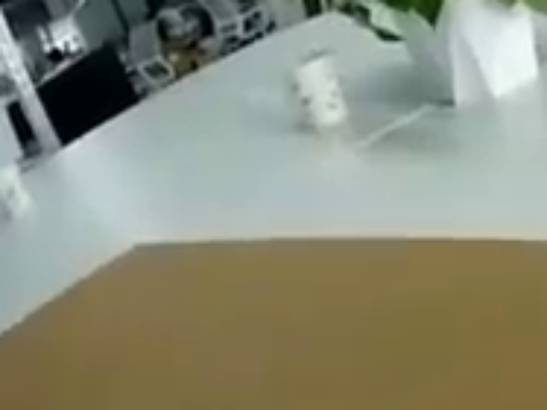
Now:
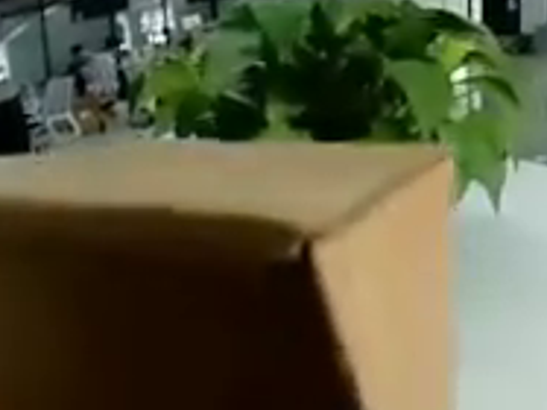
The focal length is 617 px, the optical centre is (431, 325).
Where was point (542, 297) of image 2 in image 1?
out of view
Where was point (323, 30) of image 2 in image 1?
out of view
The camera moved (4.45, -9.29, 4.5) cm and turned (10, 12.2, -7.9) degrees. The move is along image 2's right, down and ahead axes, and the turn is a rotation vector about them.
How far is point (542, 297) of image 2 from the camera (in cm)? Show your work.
In image 1: out of view, so can't triangulate
Depth ≈ 58.6 cm
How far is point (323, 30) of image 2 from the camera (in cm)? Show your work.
In image 1: out of view, so can't triangulate
Depth ≈ 45.5 cm
